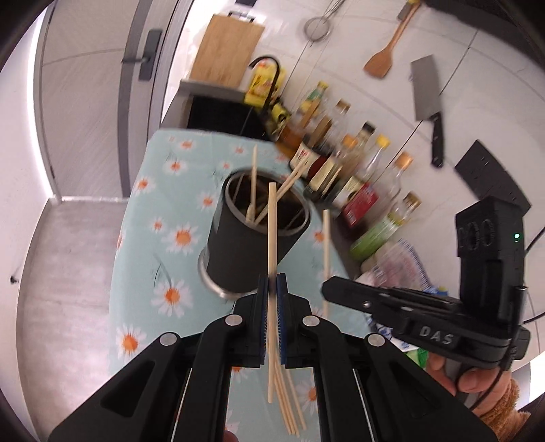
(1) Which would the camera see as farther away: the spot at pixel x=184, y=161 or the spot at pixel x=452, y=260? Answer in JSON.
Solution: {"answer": "spot at pixel x=184, y=161"}
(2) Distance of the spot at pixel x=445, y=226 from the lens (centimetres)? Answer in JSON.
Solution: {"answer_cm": 32.0}
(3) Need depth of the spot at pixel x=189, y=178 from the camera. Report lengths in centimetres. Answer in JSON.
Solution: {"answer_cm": 42.9}
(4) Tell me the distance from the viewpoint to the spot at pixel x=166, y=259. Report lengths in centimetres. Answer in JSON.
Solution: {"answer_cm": 29.9}
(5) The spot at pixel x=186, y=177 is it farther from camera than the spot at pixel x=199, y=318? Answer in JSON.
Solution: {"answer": true}
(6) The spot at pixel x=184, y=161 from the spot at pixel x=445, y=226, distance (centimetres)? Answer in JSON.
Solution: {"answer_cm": 59.8}
